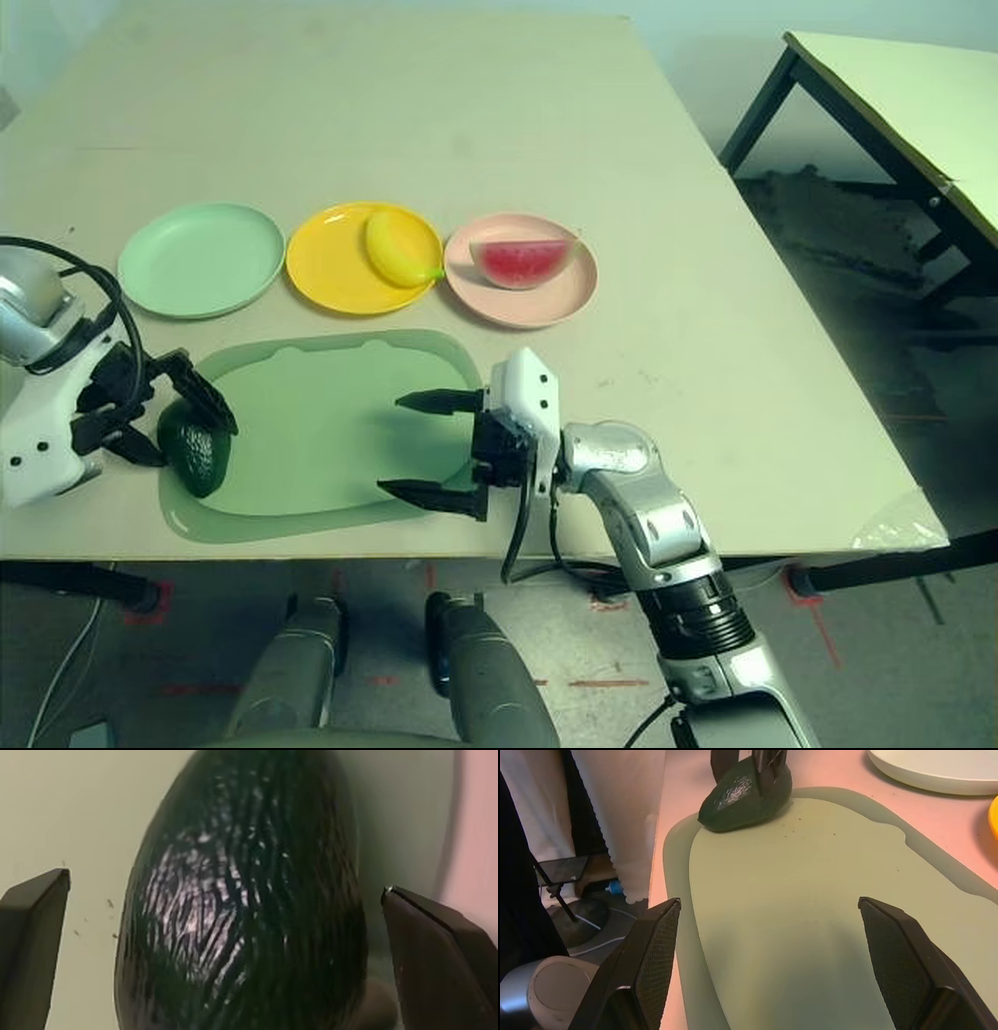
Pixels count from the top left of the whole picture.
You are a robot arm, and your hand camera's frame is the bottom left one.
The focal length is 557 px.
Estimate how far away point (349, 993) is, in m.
0.102
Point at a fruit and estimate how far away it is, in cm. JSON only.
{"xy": [244, 909], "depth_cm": 9.5}
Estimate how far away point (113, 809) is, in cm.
16.8
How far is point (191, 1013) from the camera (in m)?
0.095
